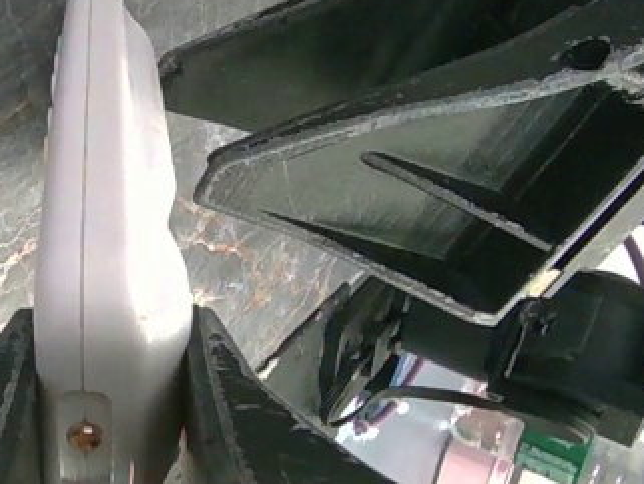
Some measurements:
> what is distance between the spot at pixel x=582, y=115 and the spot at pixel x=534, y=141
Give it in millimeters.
11 millimeters
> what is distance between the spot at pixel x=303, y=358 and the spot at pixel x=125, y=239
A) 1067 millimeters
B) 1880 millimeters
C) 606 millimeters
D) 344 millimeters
D
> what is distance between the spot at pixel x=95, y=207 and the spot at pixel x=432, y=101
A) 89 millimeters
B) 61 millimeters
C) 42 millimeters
A
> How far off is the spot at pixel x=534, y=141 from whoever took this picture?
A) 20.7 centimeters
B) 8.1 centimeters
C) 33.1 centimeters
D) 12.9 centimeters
A
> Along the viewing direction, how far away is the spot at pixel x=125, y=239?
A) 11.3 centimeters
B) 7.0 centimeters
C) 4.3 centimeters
A
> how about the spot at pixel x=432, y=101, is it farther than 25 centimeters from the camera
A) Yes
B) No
B
